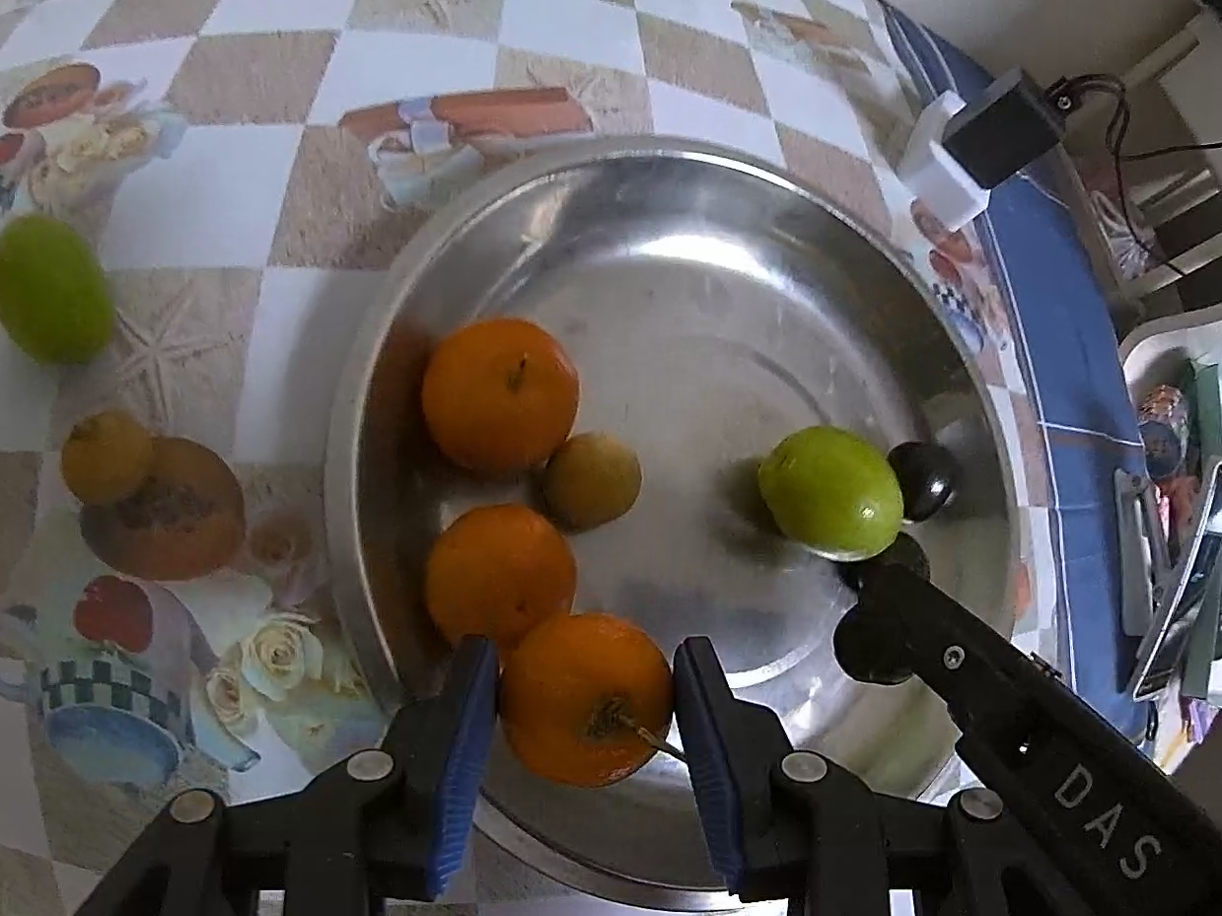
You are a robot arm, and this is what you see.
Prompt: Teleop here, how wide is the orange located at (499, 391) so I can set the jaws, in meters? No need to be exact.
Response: 0.04

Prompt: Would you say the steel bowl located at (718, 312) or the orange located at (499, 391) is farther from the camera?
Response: steel bowl

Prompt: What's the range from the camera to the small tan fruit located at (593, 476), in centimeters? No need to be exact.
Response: 15

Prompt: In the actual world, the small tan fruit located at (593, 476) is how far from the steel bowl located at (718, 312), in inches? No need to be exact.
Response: 3

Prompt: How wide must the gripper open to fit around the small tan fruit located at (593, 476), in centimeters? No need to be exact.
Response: 3

